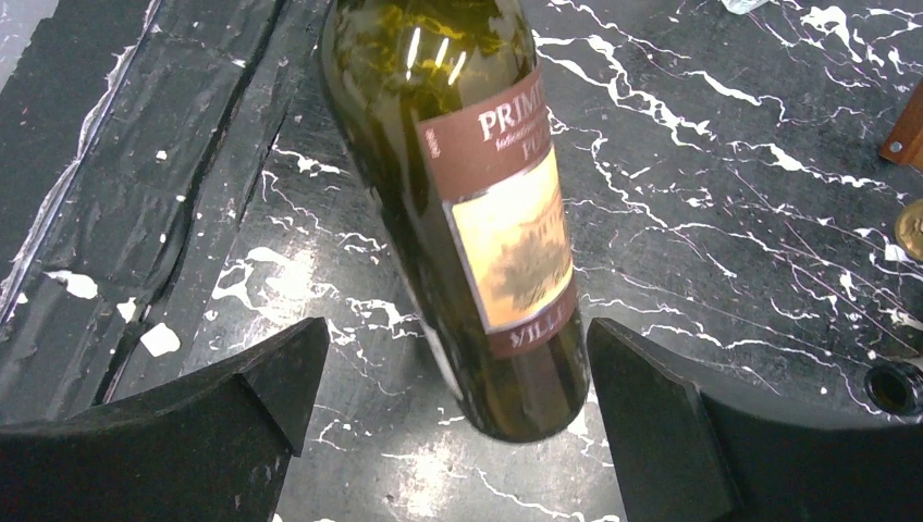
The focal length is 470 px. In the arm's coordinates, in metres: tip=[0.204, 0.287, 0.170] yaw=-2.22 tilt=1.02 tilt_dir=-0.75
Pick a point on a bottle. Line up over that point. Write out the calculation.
Bottle: at (431, 65)
Spot straight below the gripper: (439, 327)
Offset right in the picture ≈ -0.010 m
Offset up in the picture ≈ 0.074 m
Picture right, in the arm's axes = (cos(yaw), sin(yaw)) = (cos(-2.22), sin(-2.22)) = (-0.605, -0.797)
Picture up, in the arm's axes = (-sin(yaw), cos(yaw)) = (0.797, -0.605)
Move = offset right × picture right + offset up × picture up = -0.010 × (-0.605, -0.797) + 0.074 × (0.797, -0.605) = (0.065, -0.037) m
New position = tip + move = (0.204, 0.287) + (0.065, -0.037) = (0.269, 0.250) m
Length of the move = √(0.065² + (-0.037)²) = 0.075 m
Lined up already (within 0.02 m)? 0.075 ≥ 0.02, so no
